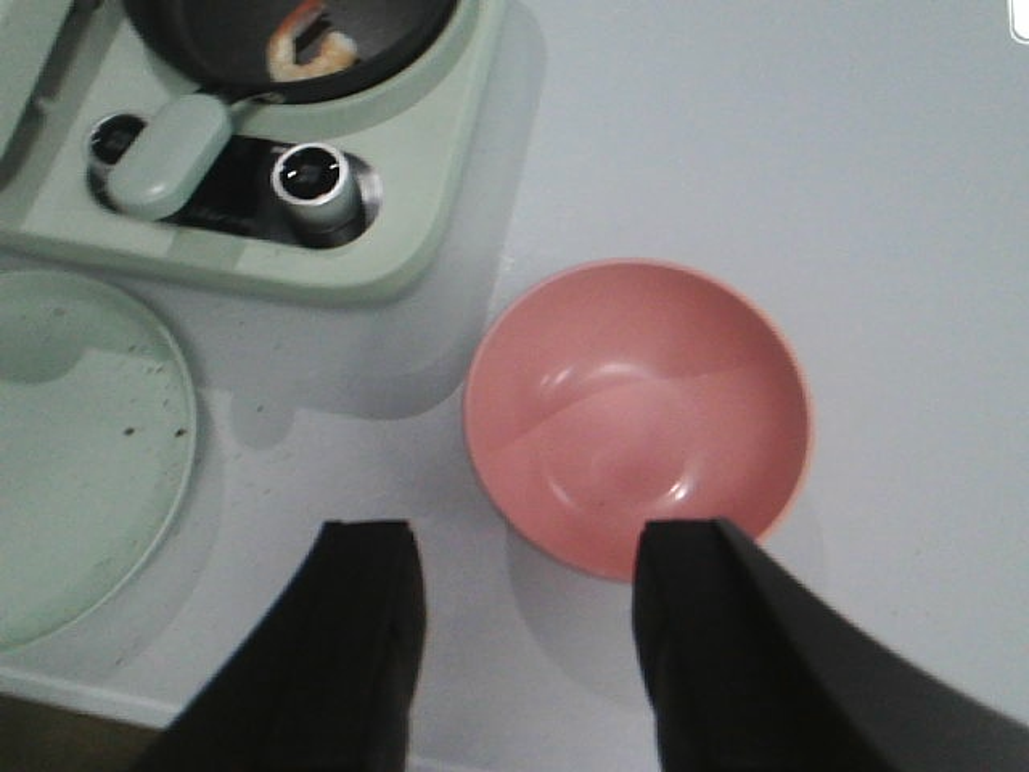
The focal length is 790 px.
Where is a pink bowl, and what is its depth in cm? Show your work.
Location: (634, 394)
Opposite edges: (475, 465), (793, 359)
Size in the image = sqrt((793 - 475)^2 + (465 - 359)^2) = 335 px
Physical size: about 13.6 cm
Depth = focal length * physical size / size in the image = 790 * 13.6 / 335 = 32.1 cm
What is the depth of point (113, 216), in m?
0.354
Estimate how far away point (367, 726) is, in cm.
7.3
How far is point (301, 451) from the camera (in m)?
0.375
